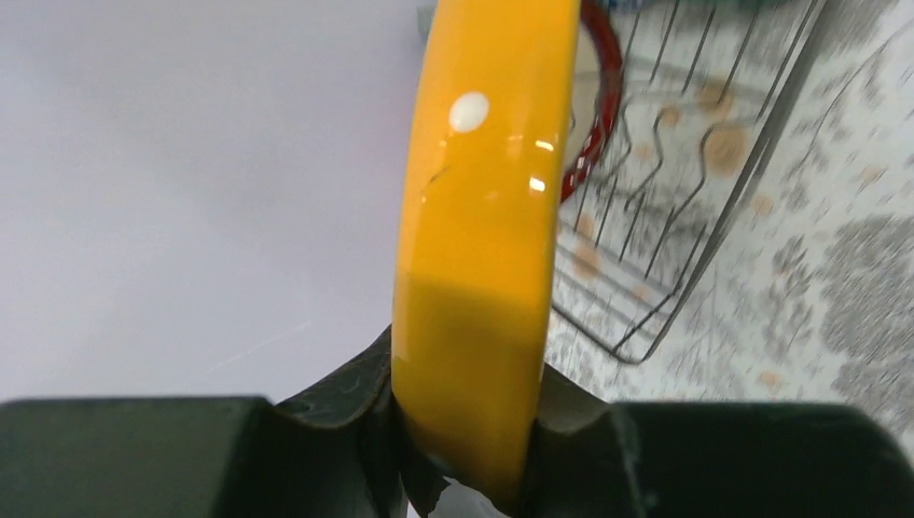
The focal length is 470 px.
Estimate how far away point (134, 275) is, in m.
0.45
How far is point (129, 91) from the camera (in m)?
0.41
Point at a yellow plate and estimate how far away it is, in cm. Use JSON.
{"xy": [489, 123], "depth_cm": 7.5}
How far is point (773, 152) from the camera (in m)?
0.34
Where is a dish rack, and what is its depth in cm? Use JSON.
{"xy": [718, 54], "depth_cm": 35.0}
